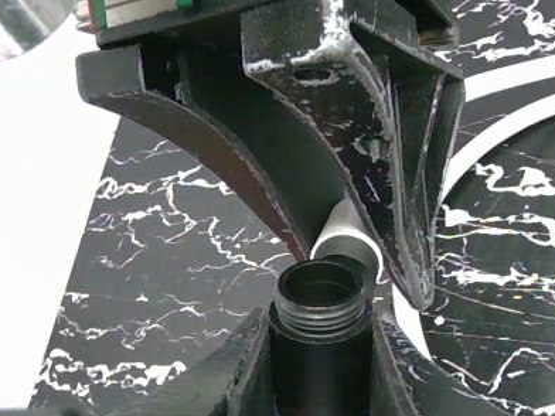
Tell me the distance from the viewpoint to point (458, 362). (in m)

0.366 meters.

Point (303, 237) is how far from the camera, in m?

0.175 meters.

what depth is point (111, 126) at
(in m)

0.718 meters.

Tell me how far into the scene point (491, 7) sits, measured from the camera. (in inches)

18.5 inches.

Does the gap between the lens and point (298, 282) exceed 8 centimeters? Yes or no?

Yes.

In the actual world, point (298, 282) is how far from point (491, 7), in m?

0.429 meters.

